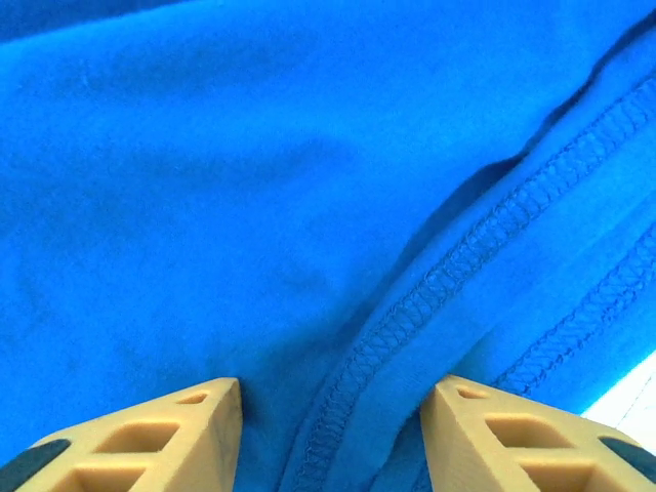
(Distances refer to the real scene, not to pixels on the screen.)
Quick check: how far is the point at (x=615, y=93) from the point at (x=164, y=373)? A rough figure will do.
4 inches.

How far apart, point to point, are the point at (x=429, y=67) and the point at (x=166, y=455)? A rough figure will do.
3 inches.

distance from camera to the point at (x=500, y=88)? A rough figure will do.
3 inches.

